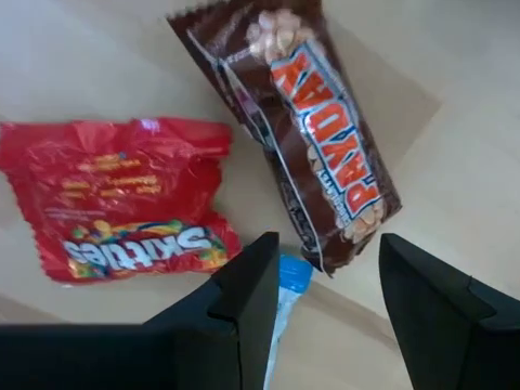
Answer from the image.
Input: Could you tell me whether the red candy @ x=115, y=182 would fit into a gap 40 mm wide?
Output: No
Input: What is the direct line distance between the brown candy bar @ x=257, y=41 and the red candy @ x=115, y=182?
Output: 67 mm
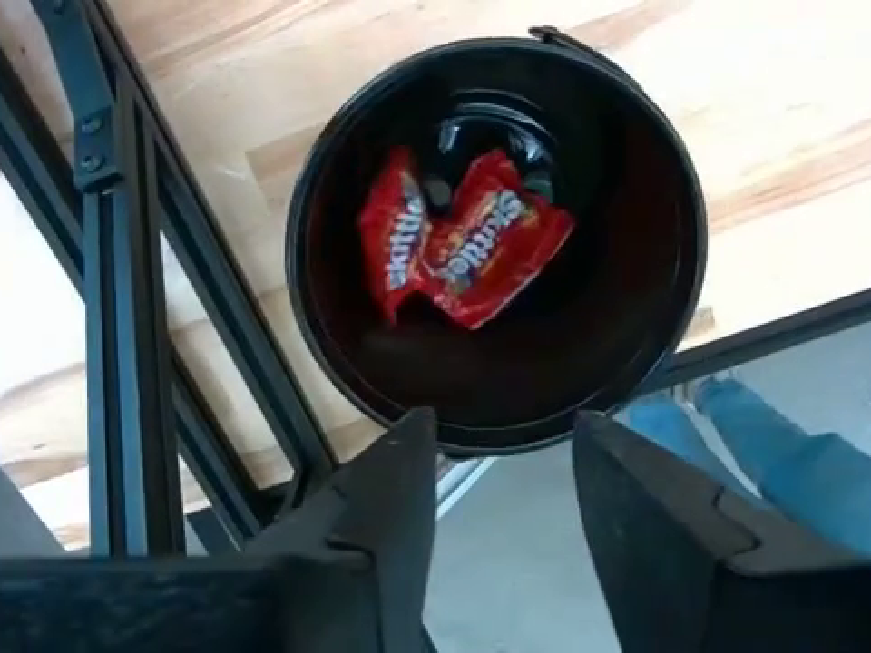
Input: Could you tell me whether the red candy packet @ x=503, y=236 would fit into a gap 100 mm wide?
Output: Yes
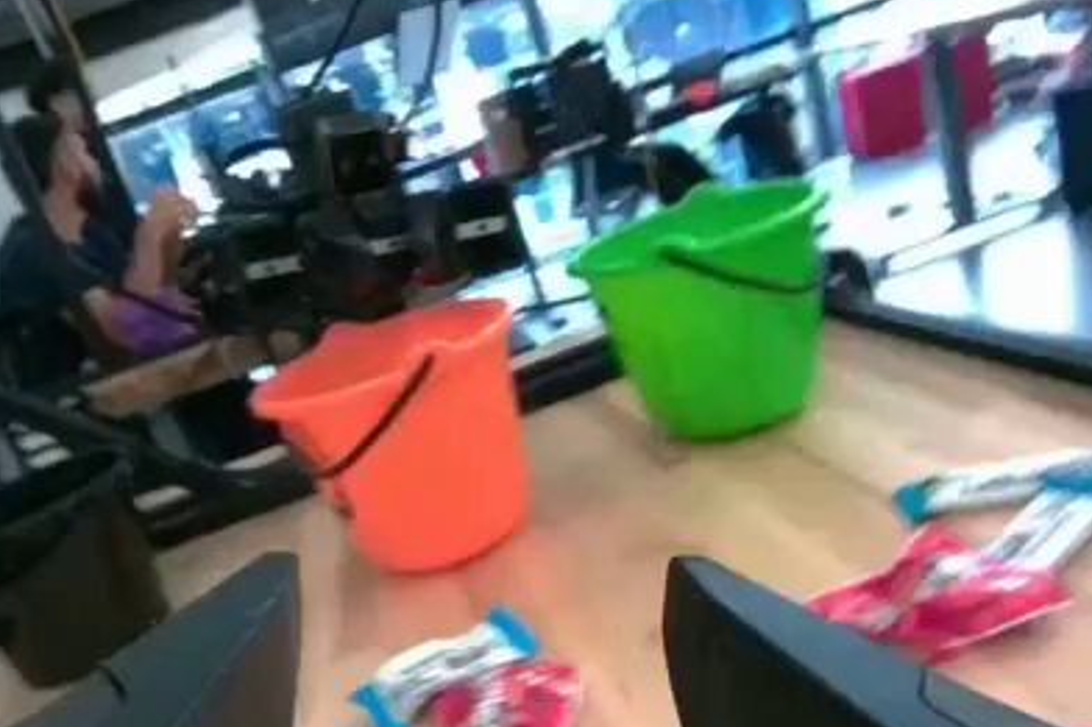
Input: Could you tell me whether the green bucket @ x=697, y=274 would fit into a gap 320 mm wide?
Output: Yes
